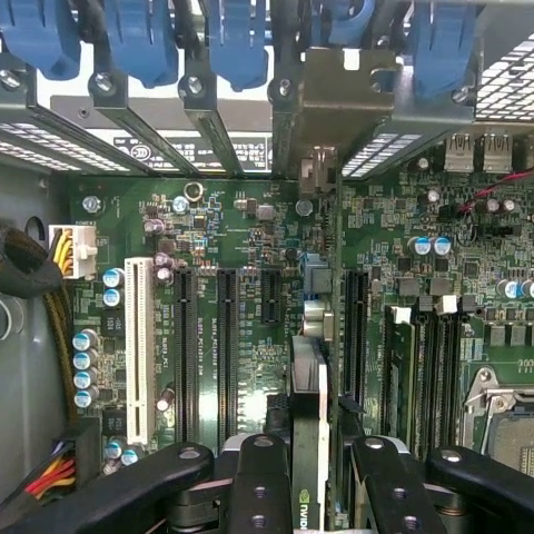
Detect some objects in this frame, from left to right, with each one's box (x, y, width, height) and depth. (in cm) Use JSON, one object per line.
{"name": "white power connector", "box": [49, 225, 49, 54], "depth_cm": 19.1}
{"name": "blue silver capacitor", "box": [72, 328, 27, 24], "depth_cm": 20.4}
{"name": "blue silver capacitor", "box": [72, 349, 26, 21], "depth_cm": 20.4}
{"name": "blue silver capacitor", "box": [102, 288, 20, 19], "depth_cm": 20.4}
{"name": "blue silver capacitor", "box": [102, 268, 23, 20], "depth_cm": 20.3}
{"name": "blue plastic clip", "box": [105, 0, 73, 88], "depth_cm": 8.4}
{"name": "white PCI slot", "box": [125, 257, 30, 188], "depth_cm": 19.8}
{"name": "black PCI slot", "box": [174, 269, 25, 173], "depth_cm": 20.7}
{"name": "blue plastic clip", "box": [208, 0, 60, 91], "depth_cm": 8.8}
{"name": "black PCI slot", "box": [217, 269, 22, 182], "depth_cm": 20.9}
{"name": "black PCI slot", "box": [260, 268, 23, 57], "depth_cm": 21.0}
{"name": "blue plastic clip", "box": [325, 0, 50, 47], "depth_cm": 9.0}
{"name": "black PCI slot", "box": [344, 270, 25, 137], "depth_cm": 21.0}
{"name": "blue plastic clip", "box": [406, 2, 71, 97], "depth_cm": 8.5}
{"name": "blue silver capacitor", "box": [408, 237, 24, 19], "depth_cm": 20.9}

